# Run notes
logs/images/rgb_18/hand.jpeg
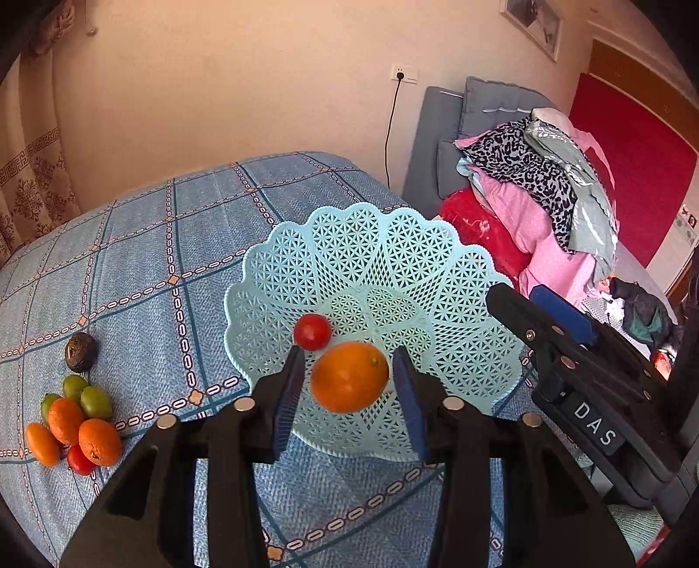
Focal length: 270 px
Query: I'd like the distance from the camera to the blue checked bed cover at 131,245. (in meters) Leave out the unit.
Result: 0.260
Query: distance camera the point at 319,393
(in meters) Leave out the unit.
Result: 0.116
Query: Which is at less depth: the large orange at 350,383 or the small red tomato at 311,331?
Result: large orange
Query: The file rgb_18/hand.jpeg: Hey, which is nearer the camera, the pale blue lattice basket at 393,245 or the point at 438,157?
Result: pale blue lattice basket at 393,245
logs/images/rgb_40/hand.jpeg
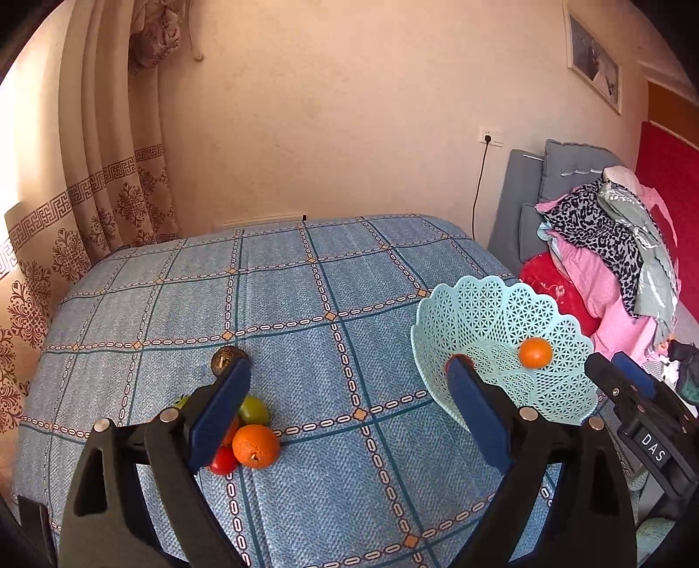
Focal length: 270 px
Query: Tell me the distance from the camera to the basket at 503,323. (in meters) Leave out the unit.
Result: 0.292
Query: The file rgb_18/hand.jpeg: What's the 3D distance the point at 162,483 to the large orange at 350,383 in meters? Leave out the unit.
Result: 0.083
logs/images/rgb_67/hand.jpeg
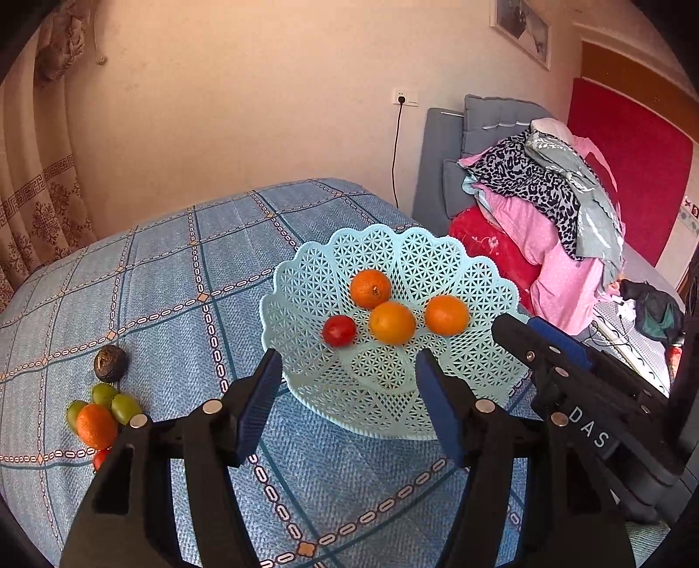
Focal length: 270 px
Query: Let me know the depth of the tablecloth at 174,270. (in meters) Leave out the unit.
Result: 0.295
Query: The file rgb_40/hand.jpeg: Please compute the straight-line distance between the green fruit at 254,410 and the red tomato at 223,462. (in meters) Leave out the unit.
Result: 0.055
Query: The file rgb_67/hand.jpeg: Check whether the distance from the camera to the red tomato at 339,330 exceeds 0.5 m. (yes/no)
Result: No.
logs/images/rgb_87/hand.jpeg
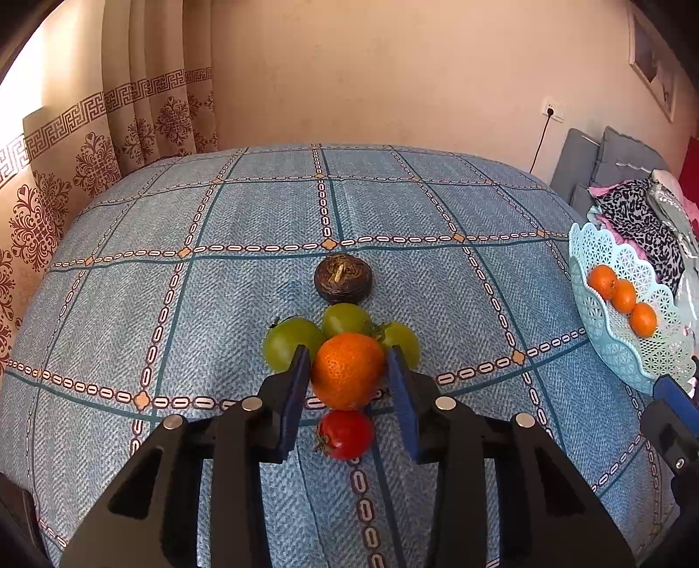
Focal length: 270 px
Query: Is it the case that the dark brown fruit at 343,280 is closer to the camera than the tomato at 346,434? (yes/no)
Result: No.
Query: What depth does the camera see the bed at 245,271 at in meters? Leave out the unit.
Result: 0.194
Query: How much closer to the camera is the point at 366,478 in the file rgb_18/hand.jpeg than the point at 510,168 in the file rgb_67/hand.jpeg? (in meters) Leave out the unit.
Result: 0.972
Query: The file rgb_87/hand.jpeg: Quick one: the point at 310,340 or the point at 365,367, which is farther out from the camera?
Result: point at 310,340
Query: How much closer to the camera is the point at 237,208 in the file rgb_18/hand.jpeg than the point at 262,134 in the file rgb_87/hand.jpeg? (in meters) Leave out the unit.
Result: 0.578
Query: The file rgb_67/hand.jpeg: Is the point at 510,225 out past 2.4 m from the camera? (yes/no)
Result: No.
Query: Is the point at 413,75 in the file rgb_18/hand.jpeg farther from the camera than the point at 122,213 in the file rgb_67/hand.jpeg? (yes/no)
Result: Yes.
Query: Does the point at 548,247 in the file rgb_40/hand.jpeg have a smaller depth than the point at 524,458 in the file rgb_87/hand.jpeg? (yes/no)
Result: No.
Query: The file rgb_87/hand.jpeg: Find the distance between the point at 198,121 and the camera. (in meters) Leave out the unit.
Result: 0.730
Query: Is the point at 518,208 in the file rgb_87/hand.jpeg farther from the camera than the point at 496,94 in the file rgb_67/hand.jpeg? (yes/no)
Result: No.
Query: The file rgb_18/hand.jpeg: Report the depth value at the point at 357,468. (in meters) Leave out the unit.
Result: 0.150
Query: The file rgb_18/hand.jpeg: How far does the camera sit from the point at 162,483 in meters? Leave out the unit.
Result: 0.041
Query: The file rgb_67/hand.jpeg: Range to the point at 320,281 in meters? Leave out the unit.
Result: 0.258
